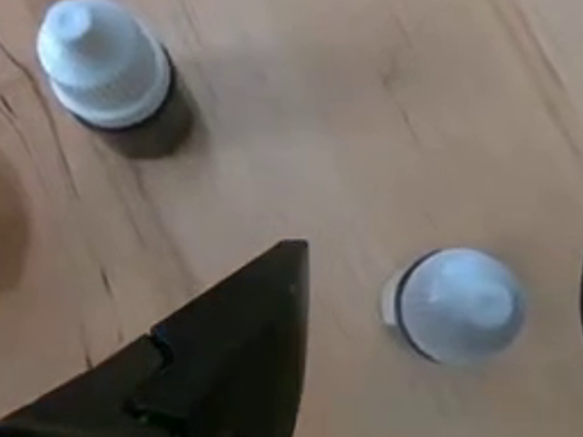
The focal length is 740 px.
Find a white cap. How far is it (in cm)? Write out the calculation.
Pixel: (101, 55)
Opposite edges: (60, 101), (139, 22)
Size in pixels = √((139 − 60)² + (101 − 22)²) = 112 px
Physical size ≈ 1.7 cm
Depth = focal length × physical size / size in pixels = 740 × 1.7 / 112 = 11.2 cm
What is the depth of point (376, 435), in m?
0.139
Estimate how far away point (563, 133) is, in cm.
15.6
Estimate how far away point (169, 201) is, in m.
0.144
